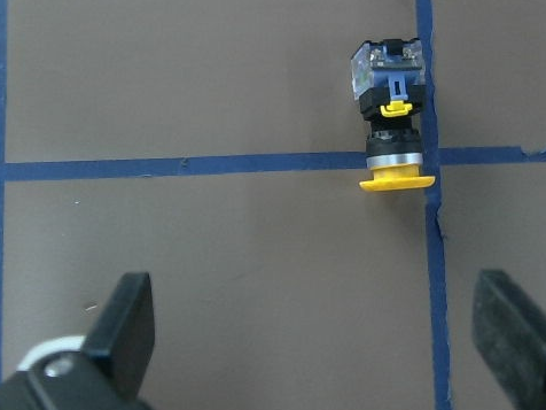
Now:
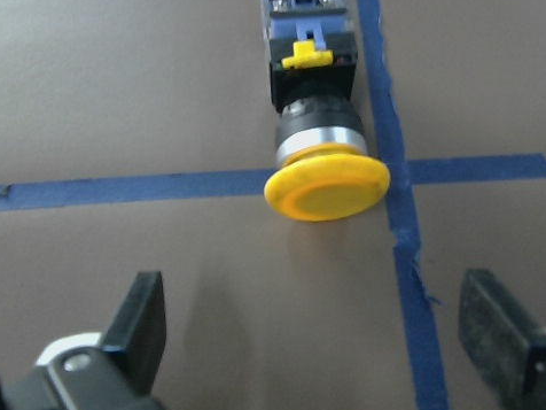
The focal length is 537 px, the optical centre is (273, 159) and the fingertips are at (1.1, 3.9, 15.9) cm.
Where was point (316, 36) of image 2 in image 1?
[400, 86]
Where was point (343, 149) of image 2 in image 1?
[411, 166]
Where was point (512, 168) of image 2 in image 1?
[501, 155]
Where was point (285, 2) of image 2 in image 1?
[379, 50]
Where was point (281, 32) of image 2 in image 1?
[378, 81]
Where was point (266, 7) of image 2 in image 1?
[366, 53]
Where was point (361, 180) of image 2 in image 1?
[420, 186]
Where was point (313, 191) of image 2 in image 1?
[392, 191]
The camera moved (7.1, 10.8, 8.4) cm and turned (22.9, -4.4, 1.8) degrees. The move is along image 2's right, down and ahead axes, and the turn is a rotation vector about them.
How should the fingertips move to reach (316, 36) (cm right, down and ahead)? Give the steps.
In image 1: (400, 86)
Lens distortion: small
With the camera's turn undone = (400, 86) rotated by (-22.9, 4.4, -1.8) degrees = (450, 300)
Disparity in y = 300 - 36 = 264 px
Pixels from centre = 300 - 159 = 141 px
Depth = (focal length · move down - pixels from centre · move ahead) / disparity = (537 · 10.8 - 141 · 8.4) / 264 = (5799.6 - 1184.4) / 264 = 4615.2 / 264 = 17.5 cm
Right of the camera = (x - centre x) · depth / focal length = (316 - 273) · 17.5 / 537 = 1.4 cm
Down from the camera = (y - centre y) · depth / focal length = (36 - 159) · 17.5 / 537 = -4.0 cm
Offset = (right, down, depth) - fingertips = (1.4, -4.0, 17.5) - (1.1, 3.9, 15.9) = (0.3, -7.9, 1.6) cm
Between the fingers? no
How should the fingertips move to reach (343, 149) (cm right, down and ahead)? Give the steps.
In image 1: (411, 166)
Lens distortion: small
With the camera's turn undone = (411, 166) rotated by (-22.9, 4.4, -1.8) degrees = (475, 391)
Disparity in y = 391 - 149 = 242 px
Pixels from centre = 391 - 159 = 232 px
Depth = (focal length · move down - pixels from centre · move ahead) / disparity = (537 · 10.8 - 232 · 8.4) / 242 = (5799.6 - 1948.8) / 242 = 3850.8 / 242 = 15.9 cm
Right of the camera = (x - centre x) · depth / focal length = (343 - 273) · 15.9 / 537 = 2.1 cm
Down from the camera = (y - centre y) · depth / focal length = (149 - 159) · 15.9 / 537 = -0.3 cm
Offset = (right, down, depth) - fingertips = (2.1, -0.3, 15.9) - (1.1, 3.9, 15.9) = (1.0, -4.2, 0.0) cm
Between the fingers? no
